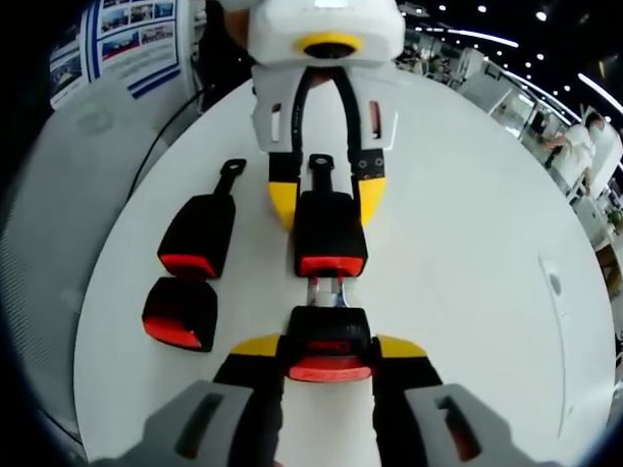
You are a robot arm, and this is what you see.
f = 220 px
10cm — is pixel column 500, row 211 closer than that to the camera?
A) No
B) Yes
A

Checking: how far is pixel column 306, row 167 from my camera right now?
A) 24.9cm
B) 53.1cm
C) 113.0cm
A

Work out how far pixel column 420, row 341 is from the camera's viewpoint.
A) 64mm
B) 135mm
B

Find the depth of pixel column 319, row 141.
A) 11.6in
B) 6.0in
A

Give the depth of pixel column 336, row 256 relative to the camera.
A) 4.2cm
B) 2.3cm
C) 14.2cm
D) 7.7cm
C

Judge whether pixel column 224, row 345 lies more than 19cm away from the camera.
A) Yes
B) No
B

